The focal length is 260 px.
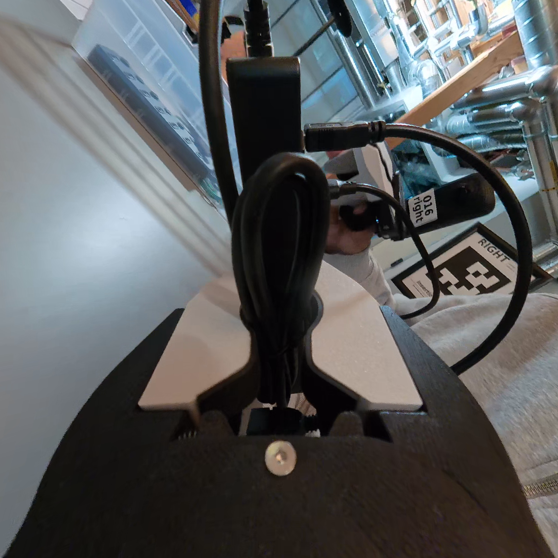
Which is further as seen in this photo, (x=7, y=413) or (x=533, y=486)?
(x=533, y=486)

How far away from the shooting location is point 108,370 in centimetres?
13.6

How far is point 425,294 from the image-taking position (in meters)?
0.804

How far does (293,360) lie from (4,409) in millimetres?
107

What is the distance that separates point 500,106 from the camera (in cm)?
226.0

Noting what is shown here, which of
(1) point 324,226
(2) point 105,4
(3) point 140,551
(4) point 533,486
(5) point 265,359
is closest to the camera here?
(3) point 140,551

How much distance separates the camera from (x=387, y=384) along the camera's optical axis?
0.067m

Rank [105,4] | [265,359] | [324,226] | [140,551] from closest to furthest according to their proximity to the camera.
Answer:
[140,551] → [324,226] → [265,359] → [105,4]

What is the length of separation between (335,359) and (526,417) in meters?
0.282

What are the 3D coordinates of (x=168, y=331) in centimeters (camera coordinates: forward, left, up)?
(8.4, 3.5, -1.7)

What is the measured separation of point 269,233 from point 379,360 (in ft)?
0.157

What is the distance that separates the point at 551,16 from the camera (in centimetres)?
175.5

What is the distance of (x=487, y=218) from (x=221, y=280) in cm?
350.8

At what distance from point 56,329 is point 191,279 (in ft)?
0.383

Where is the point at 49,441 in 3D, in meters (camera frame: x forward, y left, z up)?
(0.103, 0.088, -0.062)

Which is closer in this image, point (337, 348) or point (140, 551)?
point (140, 551)

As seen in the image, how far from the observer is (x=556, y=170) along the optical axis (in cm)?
213.6

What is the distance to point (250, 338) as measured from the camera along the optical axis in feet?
0.258

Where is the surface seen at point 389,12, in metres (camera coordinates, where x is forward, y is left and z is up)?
(3.434, -1.466, 3.525)

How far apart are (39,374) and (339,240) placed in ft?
0.879

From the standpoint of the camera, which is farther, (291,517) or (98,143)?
(98,143)

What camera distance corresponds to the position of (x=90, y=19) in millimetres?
281

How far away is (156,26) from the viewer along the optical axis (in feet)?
0.909
